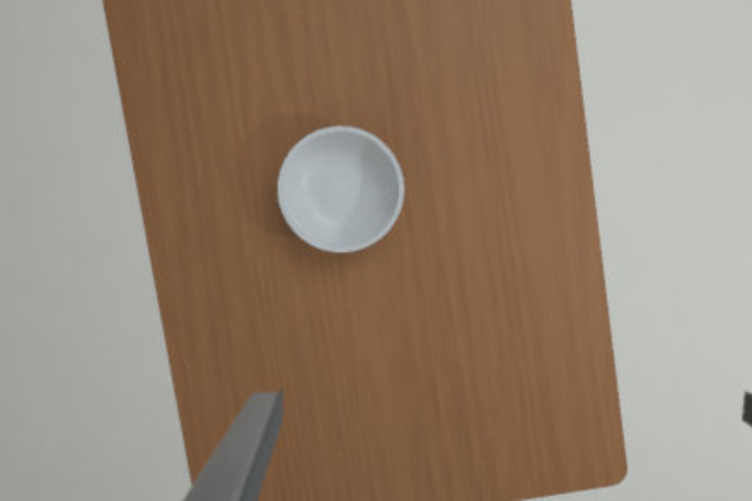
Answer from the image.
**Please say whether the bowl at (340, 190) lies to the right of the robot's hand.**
no

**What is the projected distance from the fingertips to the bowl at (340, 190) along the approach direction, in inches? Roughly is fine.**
I'd say 8in.

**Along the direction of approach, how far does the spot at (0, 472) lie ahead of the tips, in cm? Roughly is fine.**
20cm ahead.

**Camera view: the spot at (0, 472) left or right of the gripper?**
It's left for the spot at (0, 472).

